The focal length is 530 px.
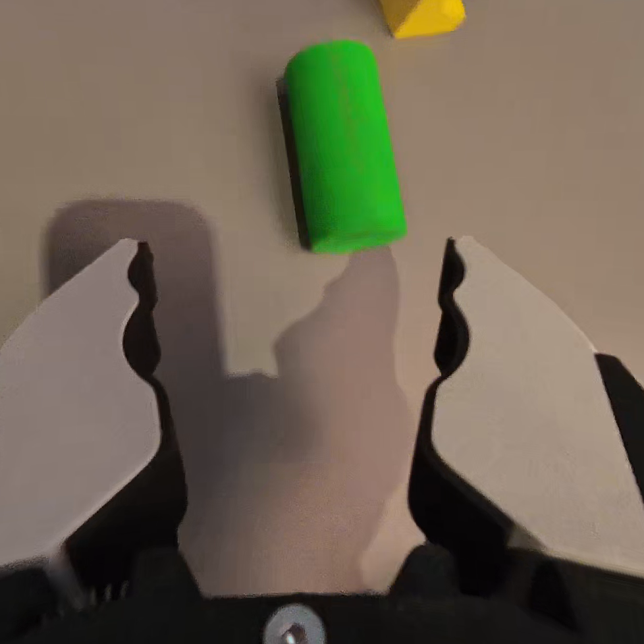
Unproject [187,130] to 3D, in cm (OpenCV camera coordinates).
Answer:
(-4.5, -6.4, 16.8)

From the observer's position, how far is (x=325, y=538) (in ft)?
0.556

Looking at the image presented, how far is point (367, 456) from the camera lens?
0.177 meters

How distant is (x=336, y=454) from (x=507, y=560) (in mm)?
107

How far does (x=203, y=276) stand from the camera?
0.540ft

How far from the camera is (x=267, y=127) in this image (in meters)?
0.178

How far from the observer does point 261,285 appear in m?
0.171

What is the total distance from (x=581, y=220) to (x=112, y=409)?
0.207 meters

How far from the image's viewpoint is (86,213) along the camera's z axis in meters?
0.154

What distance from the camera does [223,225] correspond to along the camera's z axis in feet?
0.553

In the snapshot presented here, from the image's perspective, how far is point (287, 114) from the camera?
0.595ft

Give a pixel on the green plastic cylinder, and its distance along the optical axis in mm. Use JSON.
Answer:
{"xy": [344, 147], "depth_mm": 157}

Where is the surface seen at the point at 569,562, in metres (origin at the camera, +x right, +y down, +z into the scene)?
(0.028, 0.027, 0.065)
